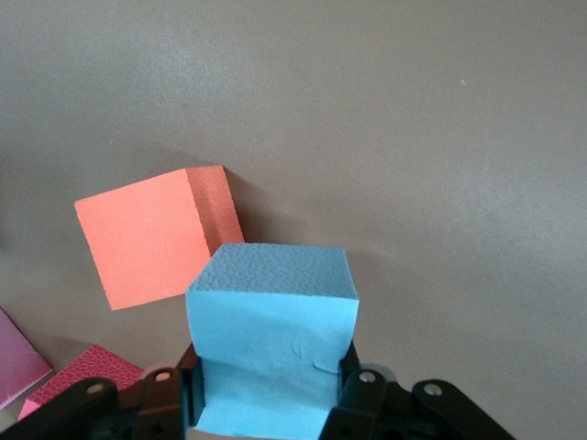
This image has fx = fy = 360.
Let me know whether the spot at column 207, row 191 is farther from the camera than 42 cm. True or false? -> false
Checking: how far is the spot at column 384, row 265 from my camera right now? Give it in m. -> 0.228 m
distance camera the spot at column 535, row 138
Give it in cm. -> 20.7 cm
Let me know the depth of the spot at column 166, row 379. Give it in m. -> 0.113 m
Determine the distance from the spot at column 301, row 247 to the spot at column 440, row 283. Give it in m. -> 0.113 m
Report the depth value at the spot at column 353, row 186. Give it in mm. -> 221 mm
